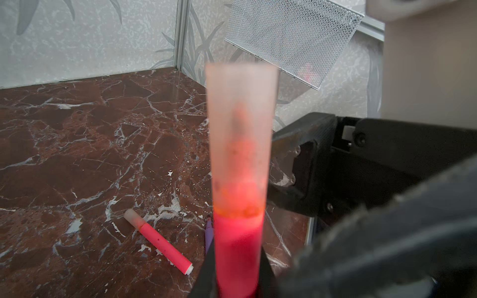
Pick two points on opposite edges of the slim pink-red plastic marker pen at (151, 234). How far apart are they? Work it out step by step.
Physical span ≈ 13.5 cm
Endpoints: (126, 211), (191, 271)
Span in pixels = √((191 - 126)² + (271 - 211)²) = 88 px
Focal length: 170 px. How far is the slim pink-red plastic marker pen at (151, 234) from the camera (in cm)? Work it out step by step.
Depth = focal length · physical span / span in pixels = 170 · 13.5 / 88 = 26.1 cm
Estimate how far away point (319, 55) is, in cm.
50.3
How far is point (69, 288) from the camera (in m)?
0.201
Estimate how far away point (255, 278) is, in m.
0.060
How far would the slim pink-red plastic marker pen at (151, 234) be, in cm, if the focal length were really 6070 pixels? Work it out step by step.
Depth = focal length · physical span / span in pixels = 6070 · 13.5 / 88 = 931.2 cm
